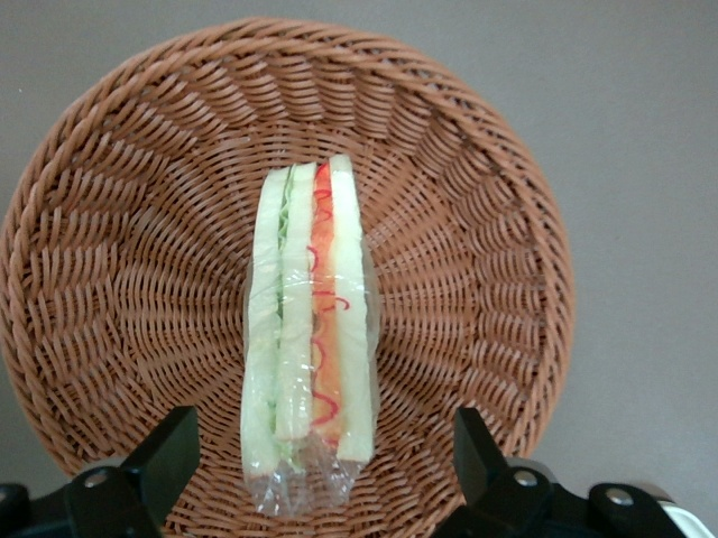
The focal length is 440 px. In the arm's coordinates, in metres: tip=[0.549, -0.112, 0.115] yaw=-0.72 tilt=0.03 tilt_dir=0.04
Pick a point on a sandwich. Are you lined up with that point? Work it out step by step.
Sandwich: pixel (310, 335)
Going straight down, the gripper lands at: (329, 414)
Gap right in the image ≈ -0.007 m
Gap up in the image ≈ 0.028 m
Image right, in the arm's axes = (cos(yaw), sin(yaw)) = (cos(-0.72), sin(-0.72)) = (0.752, -0.659)
Image up, in the arm's axes = (-sin(yaw), cos(yaw)) = (0.659, 0.752)
Move = gap right * image right + gap up * image up = -0.007 * (0.752, -0.659) + 0.028 * (0.659, 0.752) = (0.013, 0.026) m
Target = tip + move = (0.549, -0.112) + (0.013, 0.026) = (0.562, -0.086) m
Distance to move = sqrt(0.013^2 + 0.026^2) = 0.029 m
Lined up (within 0.02 m)? 0.029 >= 0.02, so no
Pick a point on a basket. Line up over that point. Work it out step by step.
Basket: pixel (471, 225)
Going straight down, the gripper lands at: (329, 414)
Gap right in the image ≈ 0.079 m
Gap up in the image ≈ 0.066 m
Image right, in the arm's axes = (cos(yaw), sin(yaw)) = (cos(-0.72), sin(-0.72)) = (0.752, -0.659)
Image up, in the arm's axes = (-sin(yaw), cos(yaw)) = (0.659, 0.752)
Move = gap right * image right + gap up * image up = 0.079 * (0.752, -0.659) + 0.066 * (0.659, 0.752) = (0.103, -0.002) m
Target = tip + move = (0.549, -0.112) + (0.103, -0.002) = (0.652, -0.114) m
Distance to move = sqrt(0.103^2 + (-0.002)^2) = 0.103 m
Lined up already (within 0.02 m)? 0.103 >= 0.02, so no
